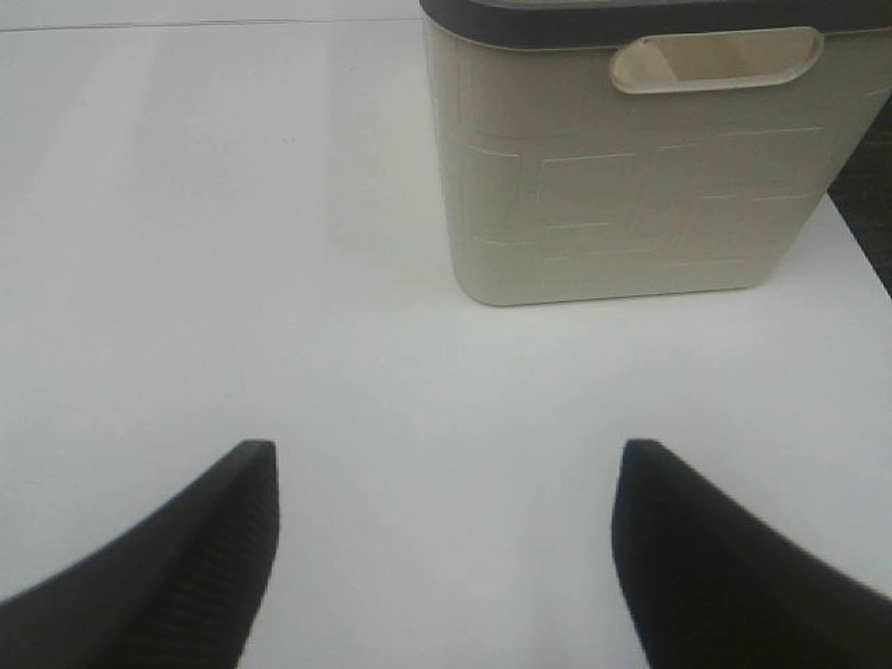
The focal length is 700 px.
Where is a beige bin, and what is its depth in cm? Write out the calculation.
Position in the image: (626, 180)
Endpoints: (438, 153), (850, 153)
Size in the image = 850 − 438 = 412 px
Real size ≈ 20.9 cm
Distance = focal length × real size / size in the image = 700 × 20.9 / 412 = 35.5 cm
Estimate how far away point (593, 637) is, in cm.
33.3
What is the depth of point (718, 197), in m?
0.377
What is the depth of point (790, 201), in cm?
38.4
